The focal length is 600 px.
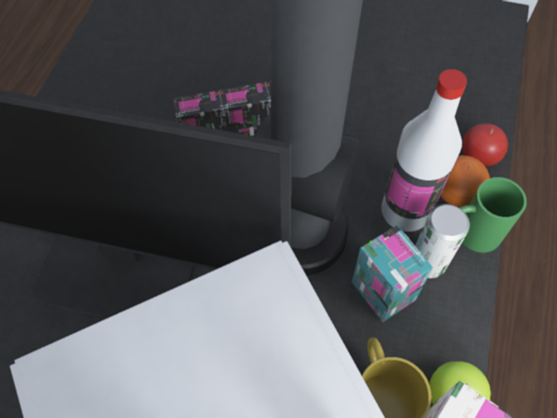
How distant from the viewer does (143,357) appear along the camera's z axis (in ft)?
1.893

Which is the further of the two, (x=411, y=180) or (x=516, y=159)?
(x=516, y=159)

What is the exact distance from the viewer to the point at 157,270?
0.878 meters

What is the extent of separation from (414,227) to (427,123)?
0.223m

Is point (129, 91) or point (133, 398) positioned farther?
point (129, 91)

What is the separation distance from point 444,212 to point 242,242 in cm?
26.9

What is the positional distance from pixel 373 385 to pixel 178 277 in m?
0.312

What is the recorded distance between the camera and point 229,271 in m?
0.619

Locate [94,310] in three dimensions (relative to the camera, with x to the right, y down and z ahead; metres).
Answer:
(-0.262, 0.144, 0.850)

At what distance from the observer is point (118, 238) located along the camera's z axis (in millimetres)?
790

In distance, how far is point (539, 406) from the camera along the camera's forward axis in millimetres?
1529

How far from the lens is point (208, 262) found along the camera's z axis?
2.596 ft

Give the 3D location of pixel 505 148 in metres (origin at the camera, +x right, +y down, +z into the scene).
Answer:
(0.350, -0.093, 0.929)

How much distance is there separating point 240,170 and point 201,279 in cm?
12.7

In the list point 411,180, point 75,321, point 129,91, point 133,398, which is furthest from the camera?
point 129,91

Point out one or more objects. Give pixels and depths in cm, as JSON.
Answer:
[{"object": "mug", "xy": [497, 203], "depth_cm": 88.3}, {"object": "can", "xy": [442, 236], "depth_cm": 76.4}, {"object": "bottle", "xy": [424, 157], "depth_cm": 74.8}]

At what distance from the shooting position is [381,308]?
2.689ft

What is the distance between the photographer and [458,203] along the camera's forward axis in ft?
2.947
